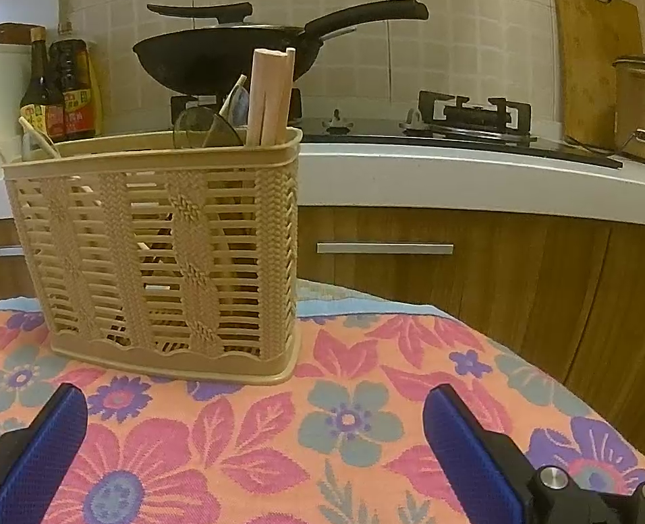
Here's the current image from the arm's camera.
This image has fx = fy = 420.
[request] How far is the spot at (345,214) from where the picture was taken (millimeters)? A rough figure will do. Use a full sentence.
[reply] The distance between the lens and the spot at (345,214) is 404 mm.
[request] Depth-wise, the spot at (441,152) or the spot at (552,3): which comes first? Use a full sentence.
[reply] Depth-wise, of the spot at (441,152) and the spot at (552,3), the nearer is the spot at (441,152).
[request] Need depth of the spot at (186,234) from the camera. (in millimeters) A rough figure will do. Use a full sentence.
[reply] In this image, the depth of the spot at (186,234) is roughly 208 mm.
[request] Range to the spot at (354,401) (millimeters)? A rough figure will do. Use a full sentence.
[reply] The spot at (354,401) lies at roughly 236 mm from the camera.
[request] Let me know whether the spot at (84,477) is farther from the camera than 400 mm.
[reply] No.
[request] depth of the spot at (199,452)
(in millimeters) A rough figure will do. Use a full sentence.
[reply] The distance from the camera to the spot at (199,452) is 192 mm.
